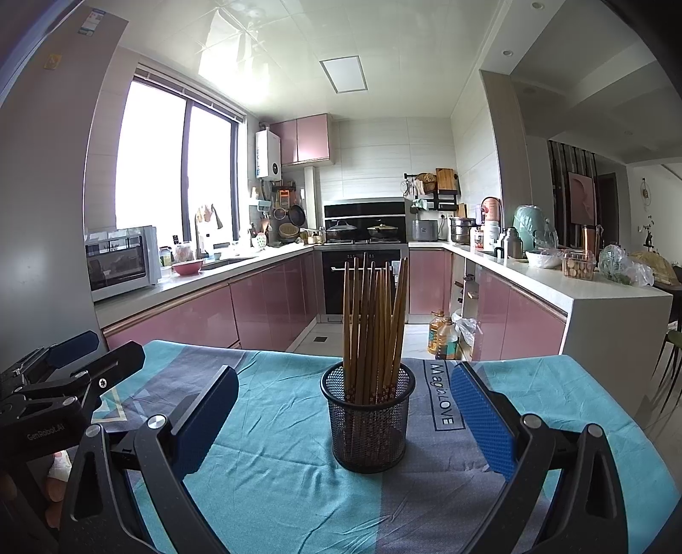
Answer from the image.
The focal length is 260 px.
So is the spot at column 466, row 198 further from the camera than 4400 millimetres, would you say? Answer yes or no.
No
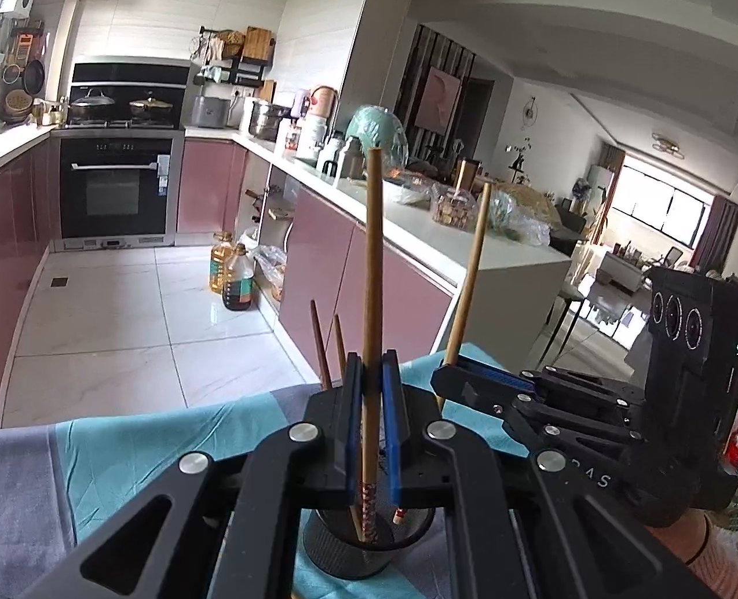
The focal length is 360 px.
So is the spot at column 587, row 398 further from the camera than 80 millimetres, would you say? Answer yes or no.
Yes
